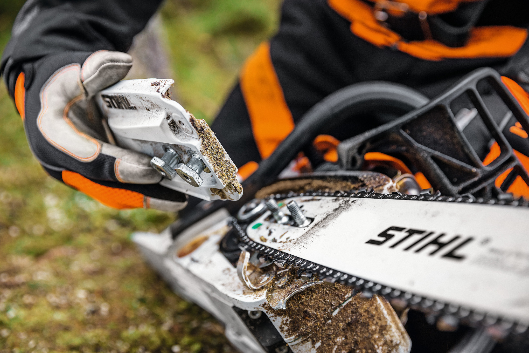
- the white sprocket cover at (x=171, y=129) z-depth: 0.317m.
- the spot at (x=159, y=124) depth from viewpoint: 0.316m.
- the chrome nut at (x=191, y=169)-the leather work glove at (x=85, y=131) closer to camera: The chrome nut.
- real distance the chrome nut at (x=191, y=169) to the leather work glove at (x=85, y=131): 0.131m.
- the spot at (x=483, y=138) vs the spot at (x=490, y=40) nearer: The spot at (x=483, y=138).
